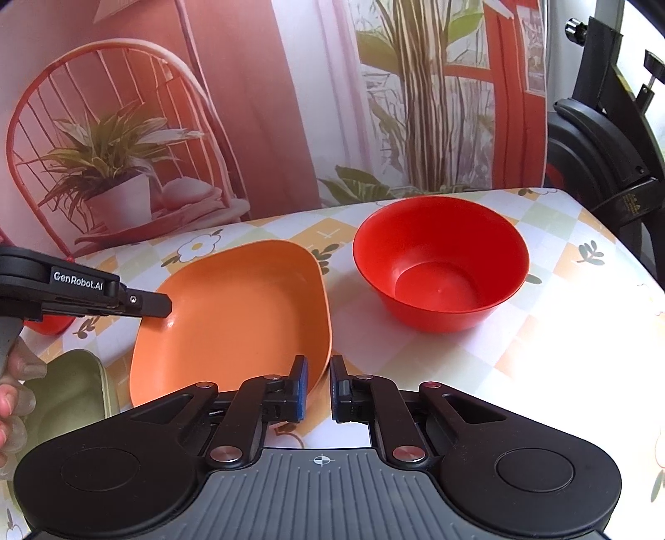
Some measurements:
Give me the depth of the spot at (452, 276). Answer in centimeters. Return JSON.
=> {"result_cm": 23}
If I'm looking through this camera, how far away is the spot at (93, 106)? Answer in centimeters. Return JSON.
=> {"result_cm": 30}
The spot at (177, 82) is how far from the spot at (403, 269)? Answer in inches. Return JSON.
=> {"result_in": 15}
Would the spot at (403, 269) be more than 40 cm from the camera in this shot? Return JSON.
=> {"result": false}
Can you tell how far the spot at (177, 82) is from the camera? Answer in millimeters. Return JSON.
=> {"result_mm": 318}
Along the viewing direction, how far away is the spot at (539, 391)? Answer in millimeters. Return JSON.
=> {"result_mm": 153}
